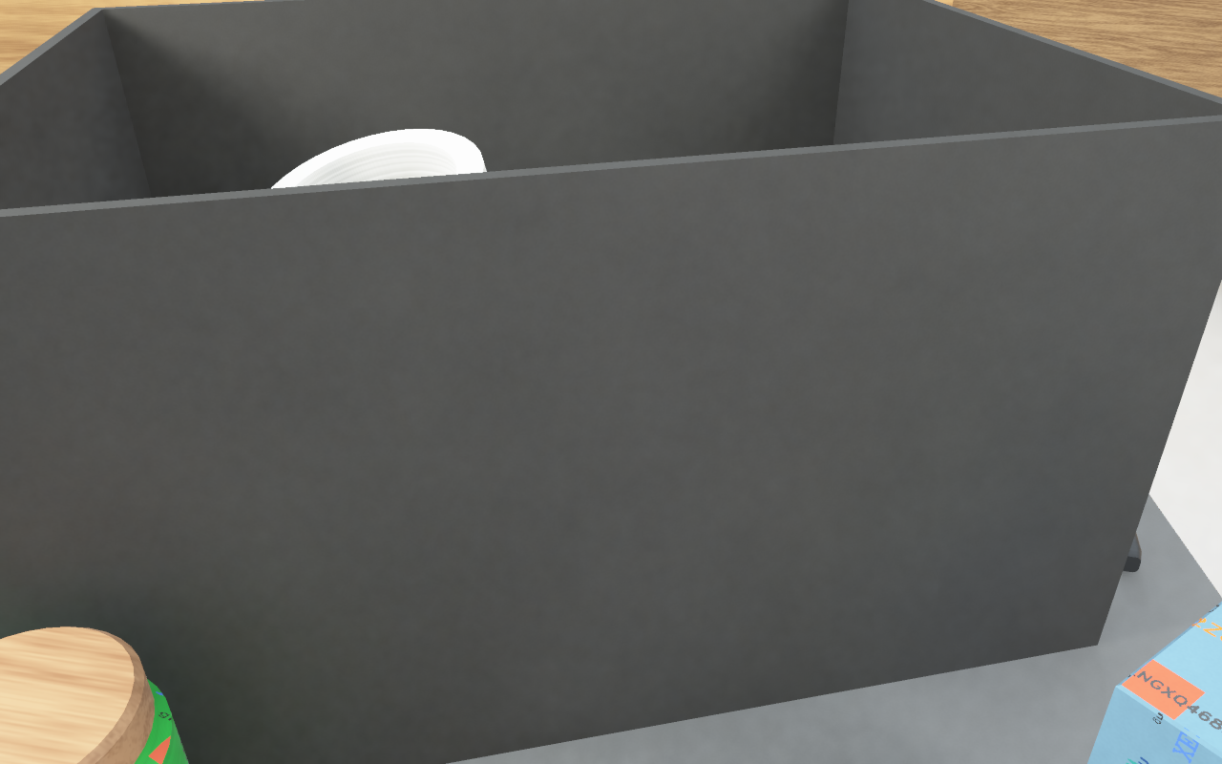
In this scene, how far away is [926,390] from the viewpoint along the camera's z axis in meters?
0.316

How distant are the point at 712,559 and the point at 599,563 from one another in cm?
4.0

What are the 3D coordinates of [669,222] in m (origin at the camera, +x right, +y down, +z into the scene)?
(0.016, -0.044, 0.267)

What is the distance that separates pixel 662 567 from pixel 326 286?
0.487 feet

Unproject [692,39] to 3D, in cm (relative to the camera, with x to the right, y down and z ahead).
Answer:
(4.5, -19.0, 53.8)

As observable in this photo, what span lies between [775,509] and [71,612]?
0.222 metres

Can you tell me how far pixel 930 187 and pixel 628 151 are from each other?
0.305 metres

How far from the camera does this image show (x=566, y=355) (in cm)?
28.2

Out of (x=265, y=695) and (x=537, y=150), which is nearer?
(x=265, y=695)

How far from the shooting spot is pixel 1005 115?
41.5 cm

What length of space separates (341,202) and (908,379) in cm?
18.3

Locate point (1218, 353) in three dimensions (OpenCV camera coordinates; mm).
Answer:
(1575, -73, 2516)

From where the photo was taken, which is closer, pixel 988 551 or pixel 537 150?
pixel 988 551

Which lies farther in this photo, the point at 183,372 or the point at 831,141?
the point at 831,141

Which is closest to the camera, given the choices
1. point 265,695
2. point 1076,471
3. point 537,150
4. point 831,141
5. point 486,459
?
point 486,459

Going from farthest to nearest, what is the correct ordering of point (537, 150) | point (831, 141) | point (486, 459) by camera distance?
1. point (831, 141)
2. point (537, 150)
3. point (486, 459)

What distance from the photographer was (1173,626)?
0.412 meters

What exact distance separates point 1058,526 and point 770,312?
0.159 metres

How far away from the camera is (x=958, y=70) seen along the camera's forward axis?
446mm

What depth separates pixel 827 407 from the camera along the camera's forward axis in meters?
0.311

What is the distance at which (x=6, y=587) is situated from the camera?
281mm

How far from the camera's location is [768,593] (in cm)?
34.8

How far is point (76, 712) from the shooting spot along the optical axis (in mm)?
244
